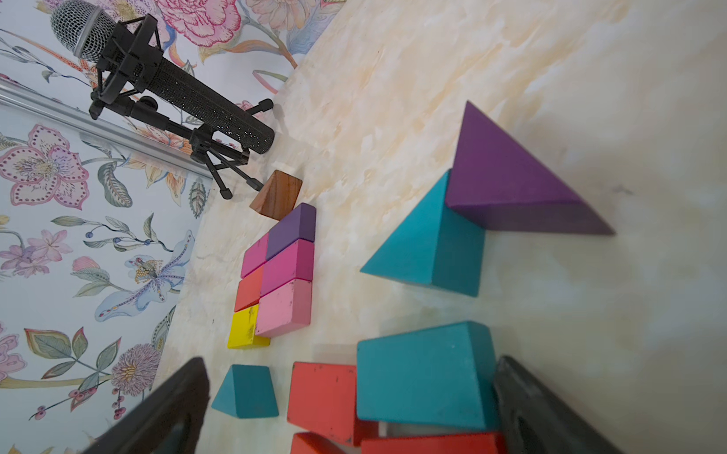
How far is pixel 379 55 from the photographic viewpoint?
0.243 metres

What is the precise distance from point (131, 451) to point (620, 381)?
11.8 centimetres

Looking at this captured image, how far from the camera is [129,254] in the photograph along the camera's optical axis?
0.646m

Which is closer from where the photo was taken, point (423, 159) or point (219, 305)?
point (423, 159)

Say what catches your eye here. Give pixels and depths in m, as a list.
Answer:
- small teal wedge (246, 393): 0.206 m
- teal brick (422, 377): 0.114 m
- purple triangle (500, 179): 0.096 m
- teal triangle (422, 243): 0.112 m

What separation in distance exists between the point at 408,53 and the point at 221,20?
372mm

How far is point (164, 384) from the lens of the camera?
0.072 m

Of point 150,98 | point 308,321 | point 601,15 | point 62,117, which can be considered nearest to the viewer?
point 601,15

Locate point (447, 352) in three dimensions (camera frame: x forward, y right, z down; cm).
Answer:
(10.9, 3.0, 4.1)

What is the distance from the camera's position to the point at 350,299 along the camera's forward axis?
0.600 ft

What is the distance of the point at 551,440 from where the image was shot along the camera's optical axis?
0.074 meters

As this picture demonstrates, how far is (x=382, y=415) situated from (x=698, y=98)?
0.141 metres

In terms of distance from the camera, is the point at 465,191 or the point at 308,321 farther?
the point at 308,321

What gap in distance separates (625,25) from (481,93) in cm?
5.5

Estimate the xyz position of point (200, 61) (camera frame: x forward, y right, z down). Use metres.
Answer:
(0.487, -0.284, -0.269)

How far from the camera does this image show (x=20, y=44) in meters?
0.482

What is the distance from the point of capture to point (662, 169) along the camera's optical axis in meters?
0.090

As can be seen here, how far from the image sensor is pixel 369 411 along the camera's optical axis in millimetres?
126
